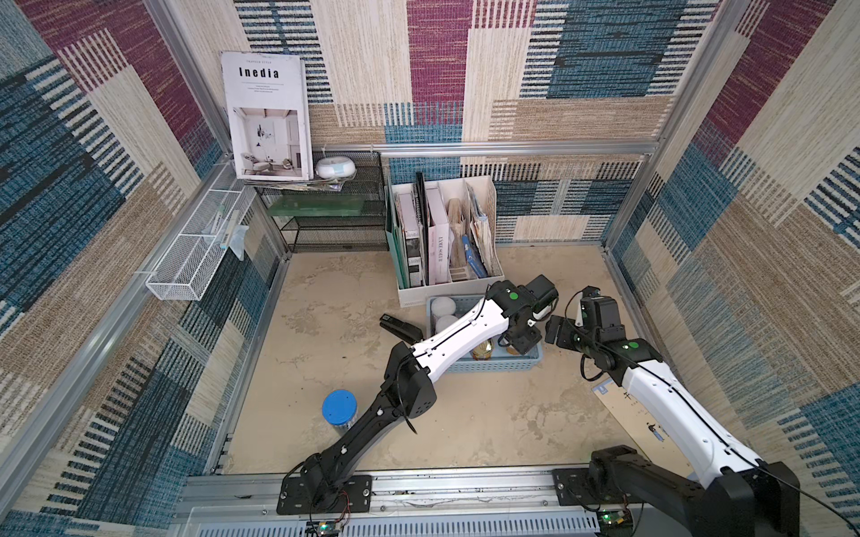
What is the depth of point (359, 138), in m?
0.948
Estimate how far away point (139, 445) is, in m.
0.653
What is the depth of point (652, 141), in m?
0.963
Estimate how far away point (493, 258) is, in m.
1.083
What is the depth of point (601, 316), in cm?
62.7
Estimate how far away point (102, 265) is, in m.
0.585
